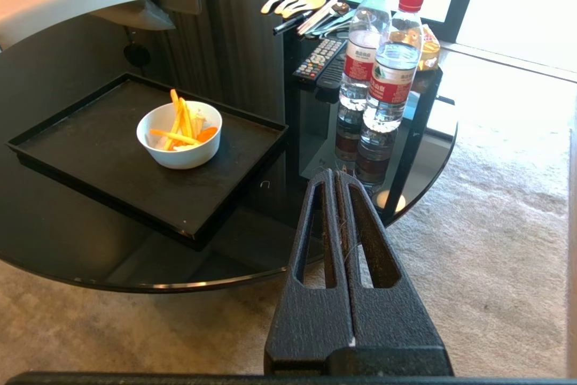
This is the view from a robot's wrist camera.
Do you know how wide the red-and-white label near [390, 81] is?
a: 109 millimetres
b: 61 millimetres
c: 196 millimetres

b

How far back from the lens is the tray?
a: 266 millimetres
b: 527 millimetres
c: 743 millimetres
d: 374 millimetres

b

For the log: distance between the tray near [82, 147] and the red-and-white label near [390, 81]?
a: 309 millimetres
b: 481 millimetres

b

What depth does the camera see the red-and-white label near [390, 81] at?
a: 508 millimetres
b: 727 millimetres
c: 1039 millimetres
d: 1487 millimetres

a

